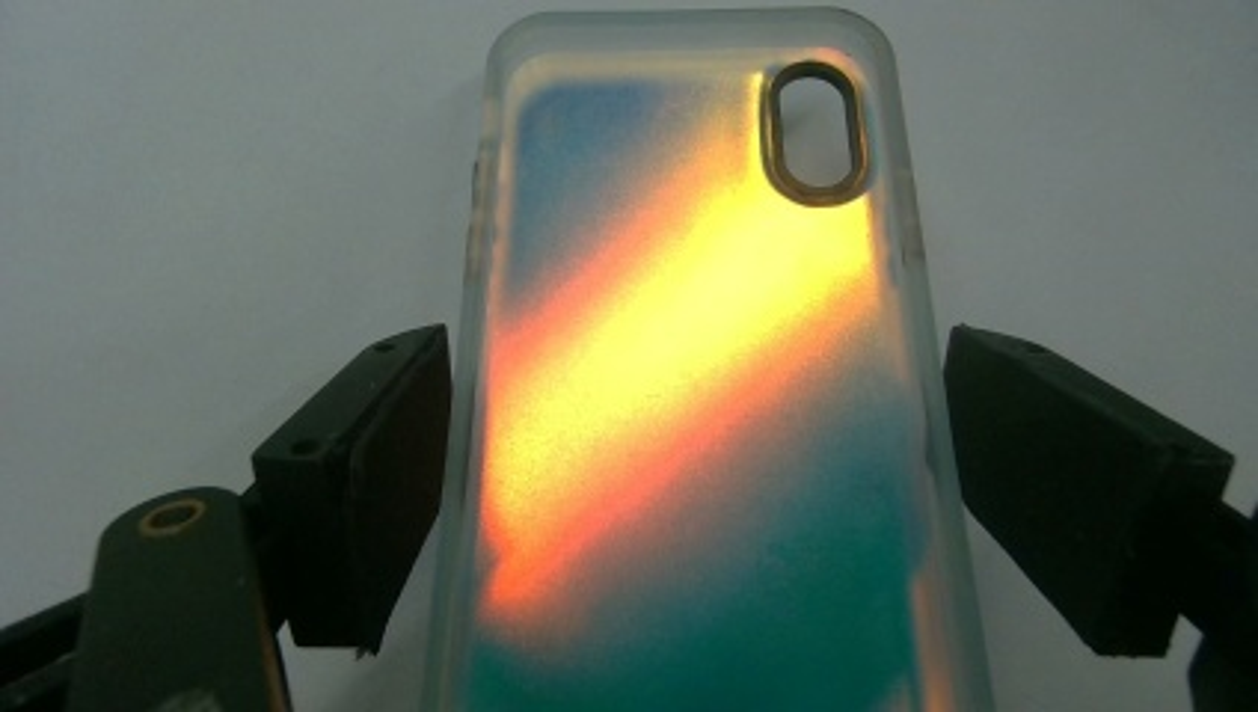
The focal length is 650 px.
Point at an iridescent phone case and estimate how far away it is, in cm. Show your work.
Pixel: (698, 401)
Opposite edges: (458, 358), (936, 358)
Apparent size = 936 - 458 = 478 px
Physical size ~ 6.5 cm
Depth = focal length * physical size / apparent size = 650 * 6.5 / 478 = 8.8 cm
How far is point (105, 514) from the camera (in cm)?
10.7
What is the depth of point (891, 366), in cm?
8.5
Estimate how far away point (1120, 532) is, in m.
0.066
